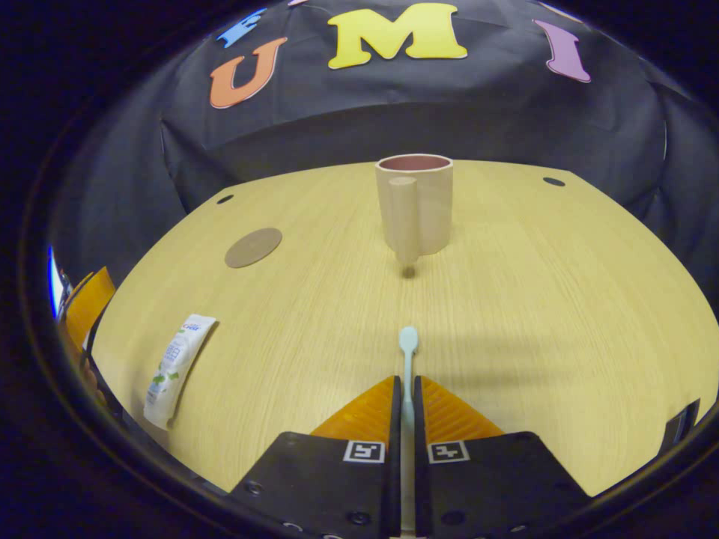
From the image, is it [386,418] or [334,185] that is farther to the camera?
[334,185]

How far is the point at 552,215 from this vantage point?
26.1 cm

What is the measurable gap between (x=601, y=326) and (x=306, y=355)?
0.256 meters

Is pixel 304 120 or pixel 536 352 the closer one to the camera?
pixel 536 352

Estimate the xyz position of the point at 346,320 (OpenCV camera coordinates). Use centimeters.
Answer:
(-1.2, 4.8, 19.7)

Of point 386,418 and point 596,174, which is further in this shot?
point 596,174

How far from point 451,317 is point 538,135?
600mm

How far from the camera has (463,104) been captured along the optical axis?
0.400m

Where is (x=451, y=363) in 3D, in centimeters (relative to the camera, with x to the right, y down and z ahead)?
(6.2, 7.5, 14.8)

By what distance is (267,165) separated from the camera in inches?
24.87

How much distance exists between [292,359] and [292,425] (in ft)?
0.201

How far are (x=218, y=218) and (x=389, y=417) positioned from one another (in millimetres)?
555

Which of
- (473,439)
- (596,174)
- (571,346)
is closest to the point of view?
(473,439)

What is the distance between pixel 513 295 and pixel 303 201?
0.384 m

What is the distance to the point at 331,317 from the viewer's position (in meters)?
0.203

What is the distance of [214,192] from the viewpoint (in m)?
0.741

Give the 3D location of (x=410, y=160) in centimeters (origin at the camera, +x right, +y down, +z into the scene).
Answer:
(5.0, -13.6, 23.4)

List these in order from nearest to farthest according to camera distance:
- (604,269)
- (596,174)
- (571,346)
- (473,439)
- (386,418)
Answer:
(473,439) → (386,418) → (571,346) → (604,269) → (596,174)

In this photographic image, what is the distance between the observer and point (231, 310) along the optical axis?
0.233 m

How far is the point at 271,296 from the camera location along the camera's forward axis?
23.8 centimetres

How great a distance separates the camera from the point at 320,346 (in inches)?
7.14

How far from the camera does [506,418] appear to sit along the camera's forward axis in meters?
0.103

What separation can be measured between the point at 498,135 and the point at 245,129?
71.4 centimetres
